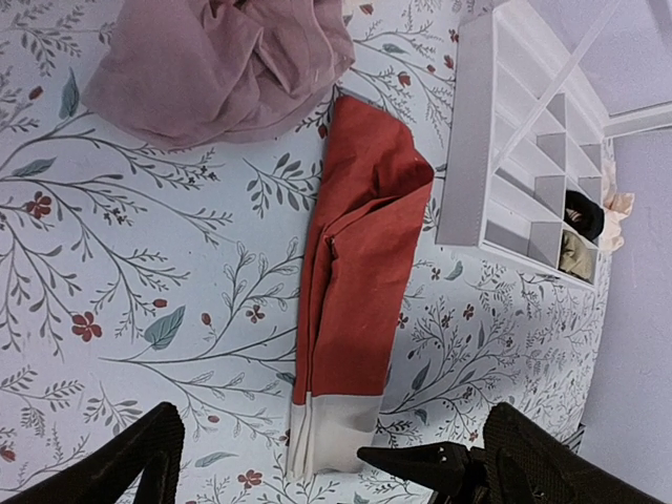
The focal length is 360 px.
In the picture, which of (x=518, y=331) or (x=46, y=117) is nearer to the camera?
(x=46, y=117)

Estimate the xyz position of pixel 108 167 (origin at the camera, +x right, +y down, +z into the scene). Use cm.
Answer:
(-13.0, -4.6, 17.7)

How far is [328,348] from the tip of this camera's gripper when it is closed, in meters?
0.153

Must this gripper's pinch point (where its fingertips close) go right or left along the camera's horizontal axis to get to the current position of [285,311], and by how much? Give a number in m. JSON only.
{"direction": "left", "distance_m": 0.033}

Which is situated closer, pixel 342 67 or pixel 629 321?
pixel 342 67

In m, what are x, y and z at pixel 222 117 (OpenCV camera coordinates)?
(-0.064, -0.075, 0.190)

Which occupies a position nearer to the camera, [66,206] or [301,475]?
[66,206]

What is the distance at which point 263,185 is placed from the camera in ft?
0.748

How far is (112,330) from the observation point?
182mm

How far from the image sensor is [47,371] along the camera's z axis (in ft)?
0.522

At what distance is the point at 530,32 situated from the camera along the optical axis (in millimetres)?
312

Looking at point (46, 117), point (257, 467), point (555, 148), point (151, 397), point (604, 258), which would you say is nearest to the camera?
point (46, 117)

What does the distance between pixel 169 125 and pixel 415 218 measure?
0.184 metres

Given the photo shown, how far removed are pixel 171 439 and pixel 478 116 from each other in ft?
1.053

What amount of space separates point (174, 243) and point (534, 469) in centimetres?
20.5

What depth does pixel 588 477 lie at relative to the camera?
0.050 metres

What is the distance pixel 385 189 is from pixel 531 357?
0.350 metres

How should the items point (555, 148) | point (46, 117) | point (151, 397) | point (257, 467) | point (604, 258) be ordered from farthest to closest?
point (604, 258) > point (555, 148) > point (257, 467) > point (151, 397) > point (46, 117)

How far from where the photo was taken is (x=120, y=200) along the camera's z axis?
182mm

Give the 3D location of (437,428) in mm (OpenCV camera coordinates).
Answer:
(110, 190, 331)

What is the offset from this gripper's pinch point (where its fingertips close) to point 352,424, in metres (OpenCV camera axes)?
(0.016, 0.094, 0.176)

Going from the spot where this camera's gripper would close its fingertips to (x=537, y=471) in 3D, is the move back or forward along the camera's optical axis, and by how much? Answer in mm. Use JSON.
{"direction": "back", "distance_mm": 31}

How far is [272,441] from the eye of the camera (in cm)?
23.7

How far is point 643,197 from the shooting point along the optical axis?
2.006 feet

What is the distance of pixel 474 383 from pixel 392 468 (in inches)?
7.33

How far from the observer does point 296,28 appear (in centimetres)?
19.2

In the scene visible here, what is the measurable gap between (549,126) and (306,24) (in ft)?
1.098
